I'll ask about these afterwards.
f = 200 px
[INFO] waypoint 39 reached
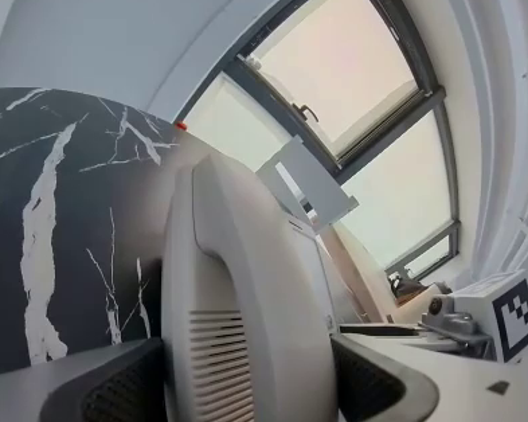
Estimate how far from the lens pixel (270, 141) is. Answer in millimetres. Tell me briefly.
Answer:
I'd say 1090 mm.
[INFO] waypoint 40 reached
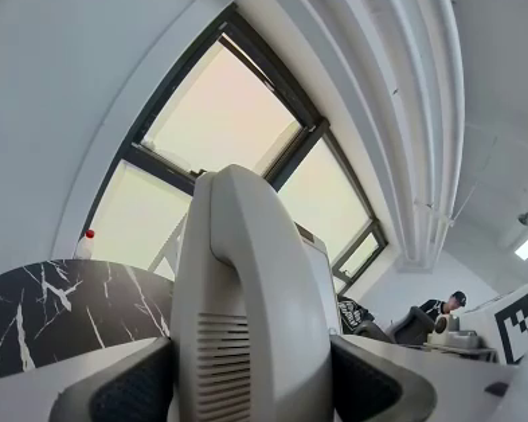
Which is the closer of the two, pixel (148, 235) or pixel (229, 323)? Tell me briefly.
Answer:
Pixel (229, 323) is the nearer one.
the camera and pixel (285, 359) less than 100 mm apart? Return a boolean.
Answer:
true
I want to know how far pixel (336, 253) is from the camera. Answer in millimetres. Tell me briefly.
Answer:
Close to 2327 mm.
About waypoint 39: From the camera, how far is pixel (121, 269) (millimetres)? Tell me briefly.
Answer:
The depth is 108 mm.
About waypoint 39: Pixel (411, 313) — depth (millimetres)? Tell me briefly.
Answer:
The depth is 425 mm.
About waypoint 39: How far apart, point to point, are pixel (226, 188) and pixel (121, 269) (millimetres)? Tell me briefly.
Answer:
About 86 mm.
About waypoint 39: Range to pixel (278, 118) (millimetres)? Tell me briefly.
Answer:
That's 996 mm.
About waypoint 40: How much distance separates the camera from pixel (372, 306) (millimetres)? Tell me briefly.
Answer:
Looks like 2971 mm.
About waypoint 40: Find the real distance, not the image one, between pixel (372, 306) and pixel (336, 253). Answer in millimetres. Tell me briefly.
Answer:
Somewhere around 1593 mm.
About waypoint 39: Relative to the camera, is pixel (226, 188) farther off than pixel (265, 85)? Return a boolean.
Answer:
false
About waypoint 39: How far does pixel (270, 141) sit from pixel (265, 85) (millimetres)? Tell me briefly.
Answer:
Looks like 293 mm.
